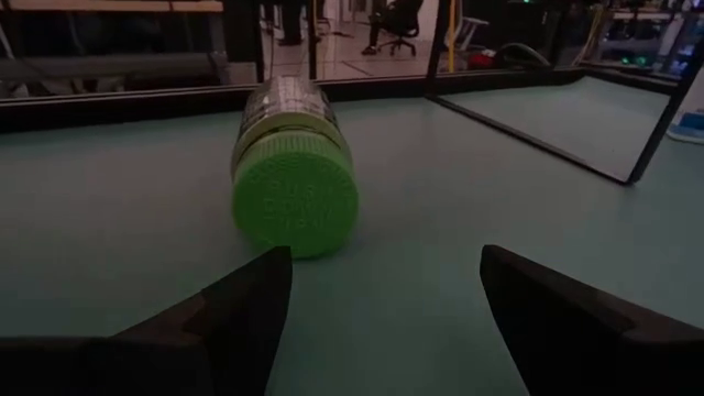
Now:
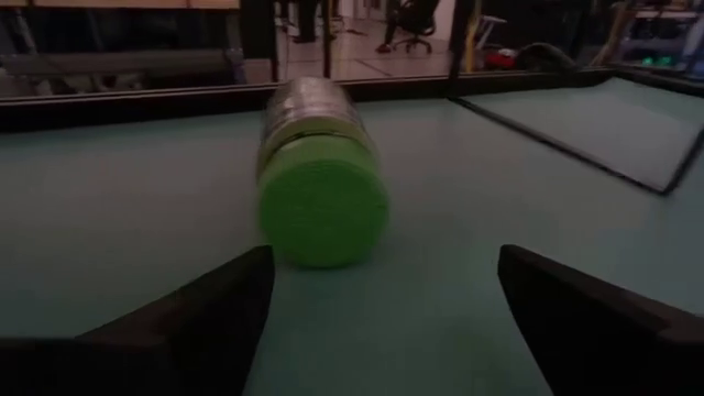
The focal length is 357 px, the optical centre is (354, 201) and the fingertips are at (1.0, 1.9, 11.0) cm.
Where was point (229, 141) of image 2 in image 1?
[208, 143]
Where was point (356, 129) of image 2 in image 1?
[328, 125]
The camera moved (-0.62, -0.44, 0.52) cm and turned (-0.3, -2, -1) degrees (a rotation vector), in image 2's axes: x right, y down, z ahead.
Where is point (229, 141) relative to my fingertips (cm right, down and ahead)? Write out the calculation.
In image 1: (208, 143)
Lens distortion: small
Corrected for the turn = (208, 143) rotated by (0.3, 2, 1) degrees = (223, 139)
Disparity in x = 223 - 229 = -6 px, too small to triangulate
Depth by eye ≈ 28.1 cm
Right of the camera = (x - centre x) * depth / focal length = (229 - 354) * 28.1 / 357 = -9.8 cm
Down from the camera = (y - centre y) * depth / focal length = (141 - 201) * 28.1 / 357 = -4.7 cm
Offset = (right, down, depth) - fingertips = (-9.8, -4.7, 28.1) - (1.0, 1.9, 11.0) = (-10.8, -6.6, 17.1) cm
Is that point where the fingertips would close? no
